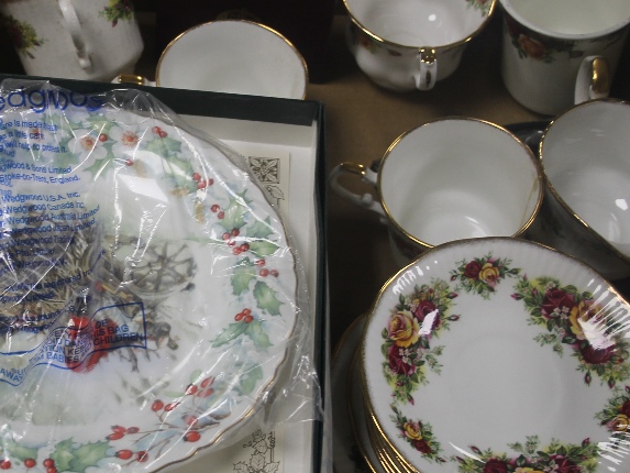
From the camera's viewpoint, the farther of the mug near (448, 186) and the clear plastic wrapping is the mug.
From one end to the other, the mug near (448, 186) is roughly 10.0 cm.
